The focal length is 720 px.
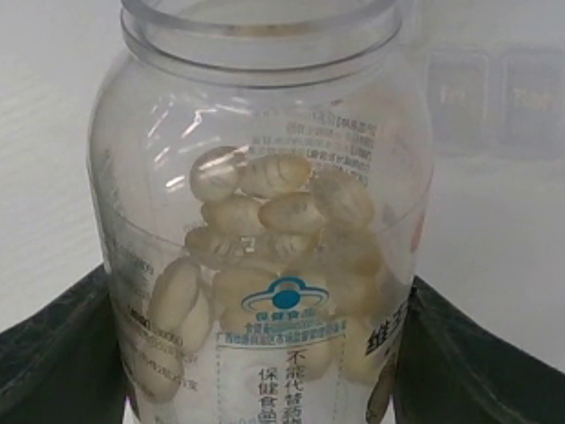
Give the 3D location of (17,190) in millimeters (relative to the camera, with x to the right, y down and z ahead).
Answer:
(-116, -9, 310)

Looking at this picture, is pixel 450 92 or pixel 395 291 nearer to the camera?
pixel 395 291

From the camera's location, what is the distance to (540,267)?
0.926ft

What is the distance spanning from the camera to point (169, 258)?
0.10 meters

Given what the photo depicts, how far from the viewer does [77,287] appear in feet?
0.43

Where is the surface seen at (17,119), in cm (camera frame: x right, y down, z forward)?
(-11.7, -4.1, 31.3)

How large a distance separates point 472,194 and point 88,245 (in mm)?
161

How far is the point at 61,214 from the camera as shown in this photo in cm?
30.7

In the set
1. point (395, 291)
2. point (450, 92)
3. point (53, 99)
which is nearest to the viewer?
point (395, 291)

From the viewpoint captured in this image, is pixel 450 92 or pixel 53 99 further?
pixel 53 99

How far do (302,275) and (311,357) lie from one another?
15 mm

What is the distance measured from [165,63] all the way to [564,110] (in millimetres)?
223

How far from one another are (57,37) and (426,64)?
161 millimetres

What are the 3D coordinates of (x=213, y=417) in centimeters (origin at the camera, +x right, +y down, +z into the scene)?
(-1.1, 3.1, 11.0)

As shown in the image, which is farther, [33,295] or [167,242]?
[33,295]

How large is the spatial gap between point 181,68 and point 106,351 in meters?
0.05

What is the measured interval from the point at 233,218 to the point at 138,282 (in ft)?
0.07

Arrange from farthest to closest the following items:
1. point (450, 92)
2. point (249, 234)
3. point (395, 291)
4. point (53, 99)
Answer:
1. point (53, 99)
2. point (450, 92)
3. point (395, 291)
4. point (249, 234)

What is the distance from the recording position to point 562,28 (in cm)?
28.8

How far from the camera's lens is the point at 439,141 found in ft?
0.95

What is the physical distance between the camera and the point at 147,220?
97mm

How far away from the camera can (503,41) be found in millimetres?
291

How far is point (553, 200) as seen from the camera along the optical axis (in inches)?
11.17
